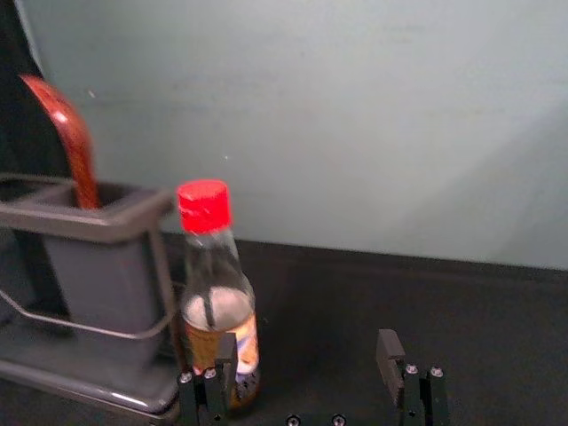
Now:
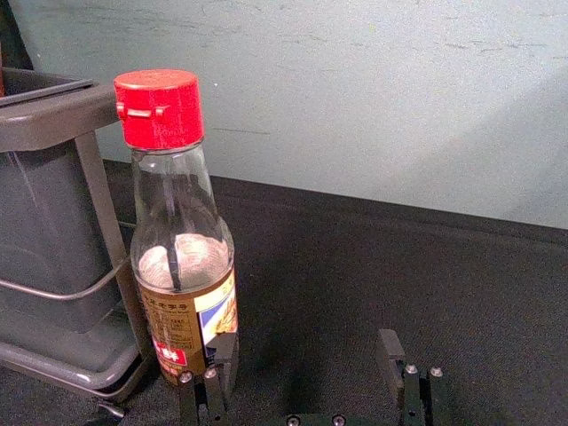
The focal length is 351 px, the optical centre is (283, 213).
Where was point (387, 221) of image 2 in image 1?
[377, 269]
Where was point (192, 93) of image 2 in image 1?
[224, 197]
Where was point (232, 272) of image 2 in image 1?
[254, 315]
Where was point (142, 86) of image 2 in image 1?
[195, 197]
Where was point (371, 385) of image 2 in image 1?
[365, 403]
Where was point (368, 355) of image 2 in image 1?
[363, 380]
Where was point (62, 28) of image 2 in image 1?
[95, 119]
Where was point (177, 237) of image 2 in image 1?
[213, 290]
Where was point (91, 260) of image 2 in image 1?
[151, 310]
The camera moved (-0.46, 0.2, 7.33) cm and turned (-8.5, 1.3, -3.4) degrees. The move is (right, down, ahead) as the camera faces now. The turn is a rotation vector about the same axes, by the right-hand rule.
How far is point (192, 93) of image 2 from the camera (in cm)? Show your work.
Match in image 1: (224, 197)
Lens distortion: small
Without the rotation = (224, 197) rotated by (8.5, -1.3, 3.4) degrees = (217, 140)
Disparity in y = 140 - 93 = 47 px
Pixels from centre = 140 - 213 = -73 px
Depth = (focal length × move down - pixels from centre × move ahead) / disparity = (351 × 0.2 - (-73) × 7.33) / 47 = (70.2 - (-535.09)) / 47 = 605.29 / 47 = 12.9 cm
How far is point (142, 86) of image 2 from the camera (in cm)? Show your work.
Match in image 1: (195, 197)
Lens distortion: small
Without the rotation = (195, 197) rotated by (8.5, -1.3, 3.4) degrees = (187, 138)
Disparity in y = 138 - 86 = 52 px
Pixels from centre = 138 - 213 = -75 px
Depth = (focal length × move down - pixels from centre × move ahead) / disparity = (351 × 0.2 - (-75) × 7.33) / 52 = (70.2 - (-549.75)) / 52 = 619.95 / 52 = 11.9 cm
